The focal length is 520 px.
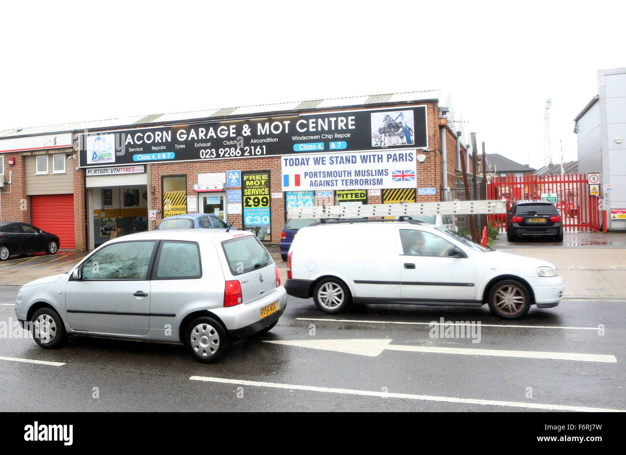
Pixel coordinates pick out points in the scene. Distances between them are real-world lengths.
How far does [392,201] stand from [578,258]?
267 inches

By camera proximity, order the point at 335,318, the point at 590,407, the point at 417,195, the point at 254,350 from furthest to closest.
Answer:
the point at 417,195
the point at 335,318
the point at 254,350
the point at 590,407

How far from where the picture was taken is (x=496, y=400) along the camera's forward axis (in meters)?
4.68

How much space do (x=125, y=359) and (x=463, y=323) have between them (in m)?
4.72

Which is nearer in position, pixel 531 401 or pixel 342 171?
pixel 531 401

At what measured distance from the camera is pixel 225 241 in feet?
20.9

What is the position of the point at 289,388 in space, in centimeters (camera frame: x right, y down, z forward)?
(-23, 159, 517)

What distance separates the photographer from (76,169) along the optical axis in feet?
74.8

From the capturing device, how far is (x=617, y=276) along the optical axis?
11.2m

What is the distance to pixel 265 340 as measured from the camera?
278 inches

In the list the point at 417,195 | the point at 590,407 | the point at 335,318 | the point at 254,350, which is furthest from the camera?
the point at 417,195

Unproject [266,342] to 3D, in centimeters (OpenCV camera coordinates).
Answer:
(-63, 153, 697)

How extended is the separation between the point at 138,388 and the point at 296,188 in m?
15.0

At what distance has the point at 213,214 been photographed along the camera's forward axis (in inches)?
805

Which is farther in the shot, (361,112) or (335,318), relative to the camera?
(361,112)

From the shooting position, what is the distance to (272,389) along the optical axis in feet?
16.9

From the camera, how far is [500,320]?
779 cm

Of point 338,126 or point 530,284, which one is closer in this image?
point 530,284

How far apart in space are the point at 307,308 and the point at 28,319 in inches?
172

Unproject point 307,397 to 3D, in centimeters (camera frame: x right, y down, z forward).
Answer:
(-5, 159, 489)

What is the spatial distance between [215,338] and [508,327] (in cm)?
411

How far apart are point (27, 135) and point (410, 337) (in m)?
22.6

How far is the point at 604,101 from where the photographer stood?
21.6 metres
